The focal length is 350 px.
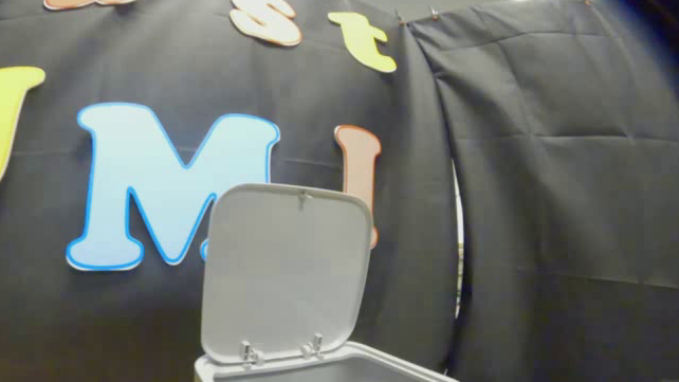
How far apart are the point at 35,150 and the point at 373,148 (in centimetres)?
79.8

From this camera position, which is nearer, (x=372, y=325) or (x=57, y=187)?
(x=57, y=187)

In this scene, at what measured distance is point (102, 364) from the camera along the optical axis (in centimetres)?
41.5

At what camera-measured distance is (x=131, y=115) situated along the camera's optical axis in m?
0.534

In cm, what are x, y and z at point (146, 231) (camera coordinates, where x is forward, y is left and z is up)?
(51.9, 33.6, -7.3)

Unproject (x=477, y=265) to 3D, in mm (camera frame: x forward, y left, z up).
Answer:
(931, -424, -213)

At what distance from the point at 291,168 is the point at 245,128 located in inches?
5.80

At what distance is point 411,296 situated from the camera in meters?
0.875

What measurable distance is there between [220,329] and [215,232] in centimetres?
12.0

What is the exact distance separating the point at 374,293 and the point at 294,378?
0.515m

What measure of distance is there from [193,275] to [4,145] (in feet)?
1.503

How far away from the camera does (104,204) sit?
0.469m

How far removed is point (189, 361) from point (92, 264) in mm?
293

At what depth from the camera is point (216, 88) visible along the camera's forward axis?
0.682 meters

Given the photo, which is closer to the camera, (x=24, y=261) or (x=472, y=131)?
(x=24, y=261)

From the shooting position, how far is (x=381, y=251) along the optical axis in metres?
0.878

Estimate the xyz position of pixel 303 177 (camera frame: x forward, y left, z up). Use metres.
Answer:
(0.784, 0.083, 0.036)

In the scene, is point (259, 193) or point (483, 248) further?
point (483, 248)

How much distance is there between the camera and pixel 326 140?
0.861 meters

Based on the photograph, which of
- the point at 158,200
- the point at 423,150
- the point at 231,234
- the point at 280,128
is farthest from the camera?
the point at 423,150

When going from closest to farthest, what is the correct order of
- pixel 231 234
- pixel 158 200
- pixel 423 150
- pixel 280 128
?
1. pixel 231 234
2. pixel 158 200
3. pixel 280 128
4. pixel 423 150

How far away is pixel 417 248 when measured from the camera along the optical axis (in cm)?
92.3

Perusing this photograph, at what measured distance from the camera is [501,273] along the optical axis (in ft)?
2.878
